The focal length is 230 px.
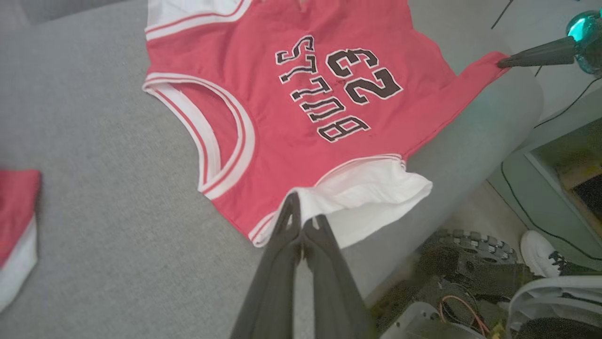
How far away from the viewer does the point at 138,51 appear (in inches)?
10.35

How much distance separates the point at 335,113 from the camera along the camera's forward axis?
0.939 feet

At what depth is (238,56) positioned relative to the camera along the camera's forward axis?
0.920 ft

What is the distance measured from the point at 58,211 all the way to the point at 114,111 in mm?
107

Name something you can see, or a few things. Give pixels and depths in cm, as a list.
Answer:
- white shoe (540,254): 67.7 cm

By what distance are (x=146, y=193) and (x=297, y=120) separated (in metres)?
0.171

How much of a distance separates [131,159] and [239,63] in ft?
0.530

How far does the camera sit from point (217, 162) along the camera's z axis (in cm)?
23.2

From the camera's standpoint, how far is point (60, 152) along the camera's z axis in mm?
205

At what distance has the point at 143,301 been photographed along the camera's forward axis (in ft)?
0.609

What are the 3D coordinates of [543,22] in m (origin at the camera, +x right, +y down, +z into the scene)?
(0.731, -0.473, 0.636)

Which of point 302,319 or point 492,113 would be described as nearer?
point 302,319

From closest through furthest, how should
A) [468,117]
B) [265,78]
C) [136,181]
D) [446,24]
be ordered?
[136,181] < [265,78] < [468,117] < [446,24]

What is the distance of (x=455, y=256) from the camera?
19.90 inches

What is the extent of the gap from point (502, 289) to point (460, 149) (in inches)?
8.09

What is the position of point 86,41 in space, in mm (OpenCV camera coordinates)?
(-256, -166, 258)

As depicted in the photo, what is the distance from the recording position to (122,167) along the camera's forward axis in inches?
8.35
